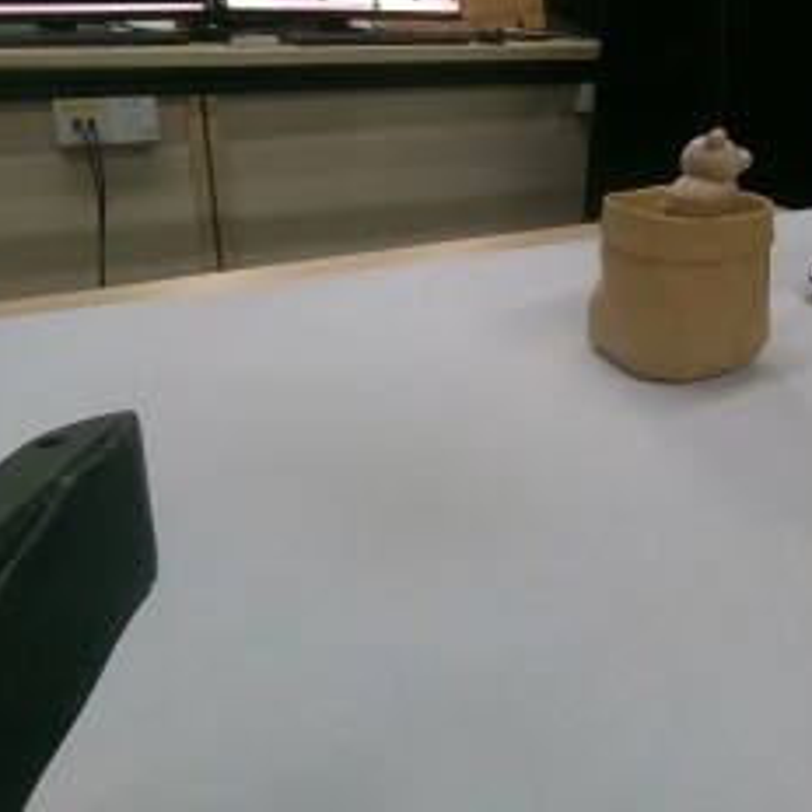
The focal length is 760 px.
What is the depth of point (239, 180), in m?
1.493
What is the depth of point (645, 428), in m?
0.315
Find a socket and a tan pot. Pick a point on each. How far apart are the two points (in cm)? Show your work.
Socket: at (124, 117), depth ≈ 134.0 cm
Tan pot: at (677, 313), depth ≈ 33.5 cm
Difference across the image ≈ 79.3 cm
Depth difference = 134.0 − 33.5 = 100.5 cm
Distance = √(difference across the image² + depth difference²) = √(79.3² + 100.5²) = 128.0 cm
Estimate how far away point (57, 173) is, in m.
1.343
